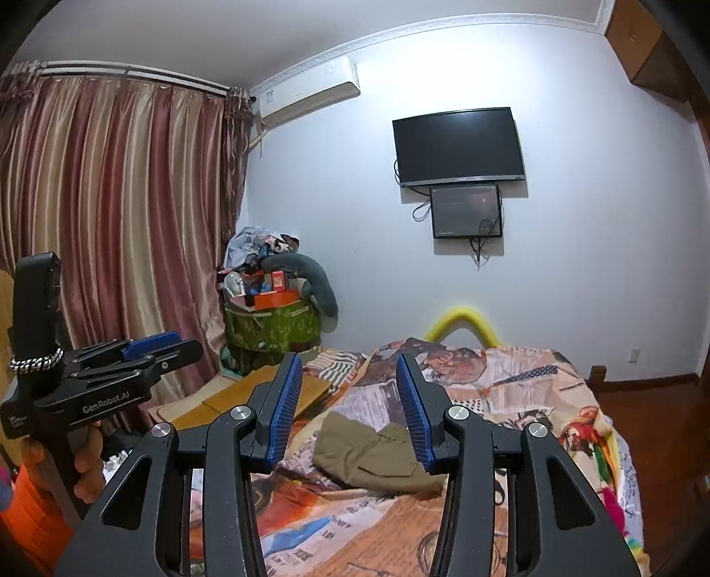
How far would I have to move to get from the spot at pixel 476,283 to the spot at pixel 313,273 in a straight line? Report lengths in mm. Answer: approximately 1037 mm
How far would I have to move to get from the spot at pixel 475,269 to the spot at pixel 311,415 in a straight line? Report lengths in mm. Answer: approximately 1179 mm
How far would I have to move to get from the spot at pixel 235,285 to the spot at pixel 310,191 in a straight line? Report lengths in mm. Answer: approximately 880 mm
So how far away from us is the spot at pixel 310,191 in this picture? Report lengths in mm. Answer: approximately 1878 mm
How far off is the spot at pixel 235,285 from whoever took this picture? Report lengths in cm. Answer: approximately 191.4 cm
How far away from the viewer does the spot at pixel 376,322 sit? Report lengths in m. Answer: approximately 1.834 m
